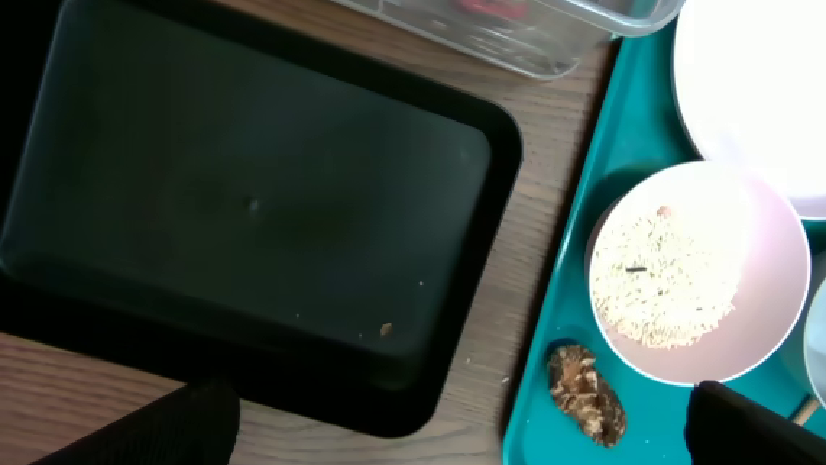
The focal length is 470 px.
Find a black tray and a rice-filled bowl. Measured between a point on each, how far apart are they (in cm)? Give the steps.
Black tray: at (248, 219), depth ~ 27.0 cm
Rice-filled bowl: at (695, 274), depth ~ 27.4 cm
Difference in the image plane ~ 26.1 cm
Depth difference = 27.4 - 27.0 = 0.4 cm
Straight-line distance = sqrt(difference in the image plane**2 + depth difference**2) = sqrt(26.1**2 + 0.4**2) = 26.1 cm
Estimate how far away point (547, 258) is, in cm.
28.9
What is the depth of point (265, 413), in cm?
28.6
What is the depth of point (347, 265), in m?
0.277
